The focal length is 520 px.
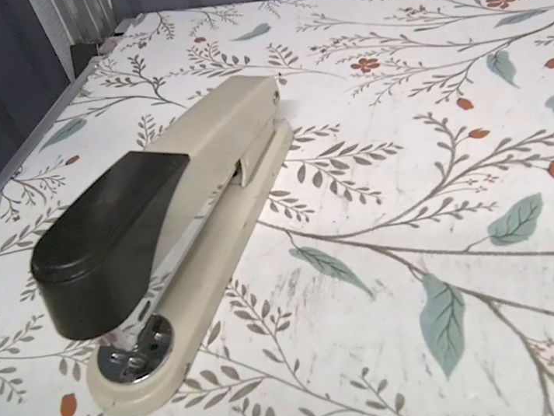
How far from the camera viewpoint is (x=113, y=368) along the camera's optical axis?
17.8 cm

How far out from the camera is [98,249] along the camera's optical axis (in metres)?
0.154

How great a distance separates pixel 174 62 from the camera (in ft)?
1.154

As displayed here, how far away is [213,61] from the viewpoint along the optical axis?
34.1 cm

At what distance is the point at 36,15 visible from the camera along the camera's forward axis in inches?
17.12

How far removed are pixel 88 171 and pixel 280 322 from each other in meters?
0.149

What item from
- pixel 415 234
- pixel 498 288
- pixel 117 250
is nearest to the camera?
pixel 117 250

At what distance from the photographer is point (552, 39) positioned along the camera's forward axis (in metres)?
0.280

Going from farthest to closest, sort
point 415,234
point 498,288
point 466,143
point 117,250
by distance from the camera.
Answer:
point 466,143 → point 415,234 → point 498,288 → point 117,250

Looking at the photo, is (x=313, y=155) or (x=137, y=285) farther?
(x=313, y=155)

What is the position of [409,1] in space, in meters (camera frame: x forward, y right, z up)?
(0.342, 0.084, 0.118)

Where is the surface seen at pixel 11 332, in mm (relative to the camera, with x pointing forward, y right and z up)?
(211, -109, -49)

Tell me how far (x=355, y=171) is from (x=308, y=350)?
0.090 meters

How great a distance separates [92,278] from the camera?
0.493 feet

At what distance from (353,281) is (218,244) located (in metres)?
0.058

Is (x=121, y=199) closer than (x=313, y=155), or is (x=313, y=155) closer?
(x=121, y=199)

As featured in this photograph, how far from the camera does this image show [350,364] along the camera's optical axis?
17.1 cm

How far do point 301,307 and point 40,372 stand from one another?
0.333 ft

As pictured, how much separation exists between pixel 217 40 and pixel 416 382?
0.265 m

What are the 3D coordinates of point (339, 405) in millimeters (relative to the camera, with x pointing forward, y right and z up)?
(161, 20, -60)

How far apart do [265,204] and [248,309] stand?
55mm

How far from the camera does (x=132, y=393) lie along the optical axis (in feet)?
0.562

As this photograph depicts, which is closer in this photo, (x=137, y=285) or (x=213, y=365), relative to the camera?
(x=137, y=285)
